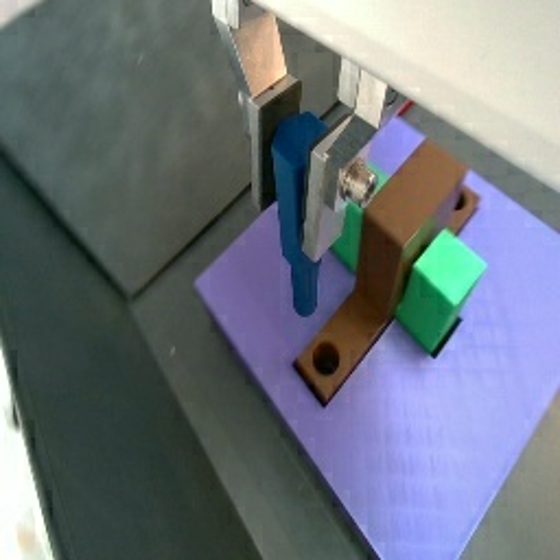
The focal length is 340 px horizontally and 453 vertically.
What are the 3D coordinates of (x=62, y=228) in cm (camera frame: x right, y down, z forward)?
(-20.6, -3.9, 33.1)

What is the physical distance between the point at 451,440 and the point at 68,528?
215 millimetres

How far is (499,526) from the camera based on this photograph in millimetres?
241

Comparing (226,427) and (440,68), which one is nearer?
(440,68)

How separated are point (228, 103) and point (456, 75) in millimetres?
342

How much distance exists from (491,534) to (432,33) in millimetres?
275

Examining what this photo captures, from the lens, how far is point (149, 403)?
0.880 ft

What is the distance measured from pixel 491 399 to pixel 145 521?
0.221m

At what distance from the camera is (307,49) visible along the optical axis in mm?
402

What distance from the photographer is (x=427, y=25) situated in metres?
0.061

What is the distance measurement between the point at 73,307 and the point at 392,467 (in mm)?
246

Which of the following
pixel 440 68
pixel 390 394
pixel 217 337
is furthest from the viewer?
pixel 217 337

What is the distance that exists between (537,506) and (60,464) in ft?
1.006

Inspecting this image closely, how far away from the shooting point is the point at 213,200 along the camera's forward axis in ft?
1.232

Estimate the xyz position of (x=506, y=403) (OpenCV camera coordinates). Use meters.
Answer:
(0.152, 0.059, 0.221)

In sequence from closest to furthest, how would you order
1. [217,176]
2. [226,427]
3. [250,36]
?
[250,36], [226,427], [217,176]

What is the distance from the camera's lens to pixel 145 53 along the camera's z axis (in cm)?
33.4

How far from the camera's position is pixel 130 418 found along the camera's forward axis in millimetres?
235

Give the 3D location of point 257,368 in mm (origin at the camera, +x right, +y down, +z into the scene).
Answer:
(-12, 48, 254)

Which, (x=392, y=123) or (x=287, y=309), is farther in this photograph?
(x=392, y=123)

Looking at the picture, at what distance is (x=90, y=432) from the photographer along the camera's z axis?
0.642ft

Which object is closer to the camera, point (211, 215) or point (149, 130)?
point (149, 130)

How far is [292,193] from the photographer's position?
13.7 centimetres
